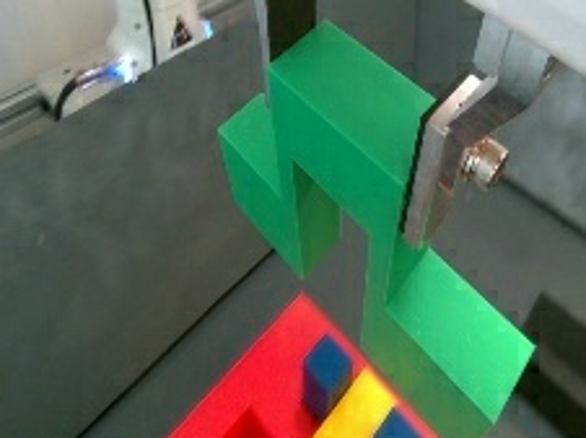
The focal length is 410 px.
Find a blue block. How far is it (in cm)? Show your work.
Pixel: (328, 366)
Opposite edges: (303, 404), (344, 350)
Span in pixels = √((344 − 303)² + (404 − 350)²) = 68 px
Physical span ≈ 5.5 cm
Depth = focal length × physical span ÷ span in pixels = 410 × 5.5 ÷ 68 = 33.2 cm
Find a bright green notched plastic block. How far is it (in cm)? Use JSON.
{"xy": [340, 133], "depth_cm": 13.8}
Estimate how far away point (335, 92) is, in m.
0.148
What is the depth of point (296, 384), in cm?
37.2
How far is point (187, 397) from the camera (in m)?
0.419
